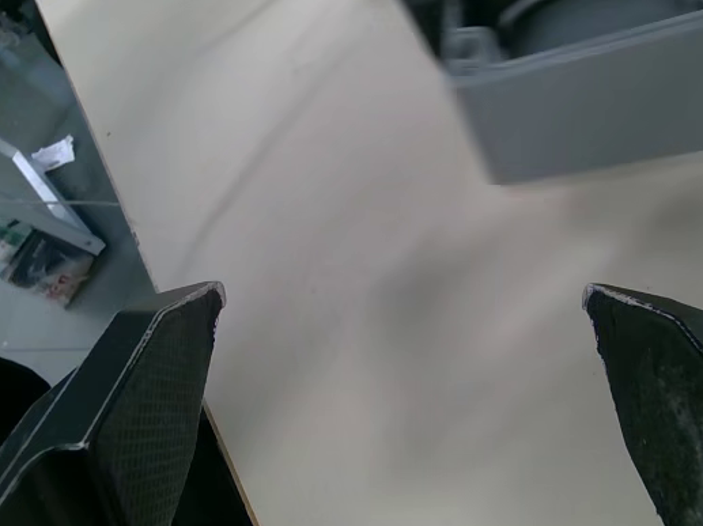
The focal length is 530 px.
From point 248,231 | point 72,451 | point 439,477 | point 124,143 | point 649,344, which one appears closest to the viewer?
point 72,451

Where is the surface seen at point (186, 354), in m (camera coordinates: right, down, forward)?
(-0.026, 0.014, 0.083)

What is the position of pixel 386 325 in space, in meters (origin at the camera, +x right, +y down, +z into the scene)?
(0.012, 0.020, 0.174)

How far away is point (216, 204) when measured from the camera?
0.789 feet

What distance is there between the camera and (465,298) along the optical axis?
0.536 feet

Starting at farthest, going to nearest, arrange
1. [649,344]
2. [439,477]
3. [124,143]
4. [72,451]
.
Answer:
[124,143] → [439,477] → [649,344] → [72,451]

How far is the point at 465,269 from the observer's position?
0.548ft

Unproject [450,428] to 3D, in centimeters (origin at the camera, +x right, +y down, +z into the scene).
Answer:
(2.8, 4.7, 15.0)

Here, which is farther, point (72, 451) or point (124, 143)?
point (124, 143)

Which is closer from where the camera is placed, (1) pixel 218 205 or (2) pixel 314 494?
(2) pixel 314 494

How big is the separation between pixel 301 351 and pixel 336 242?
1.64 inches

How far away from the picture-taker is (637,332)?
82 mm

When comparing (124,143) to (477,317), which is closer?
(477,317)

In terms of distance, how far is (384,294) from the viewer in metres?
0.18

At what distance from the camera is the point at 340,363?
17.8cm

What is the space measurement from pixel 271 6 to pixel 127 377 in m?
0.27

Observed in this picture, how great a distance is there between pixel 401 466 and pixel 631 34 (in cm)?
12.4

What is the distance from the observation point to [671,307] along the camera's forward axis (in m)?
0.07

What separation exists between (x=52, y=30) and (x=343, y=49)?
292 millimetres

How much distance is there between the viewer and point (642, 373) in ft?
0.26

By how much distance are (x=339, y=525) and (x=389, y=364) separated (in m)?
0.05

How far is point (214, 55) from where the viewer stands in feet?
0.96

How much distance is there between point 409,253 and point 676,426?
0.12m
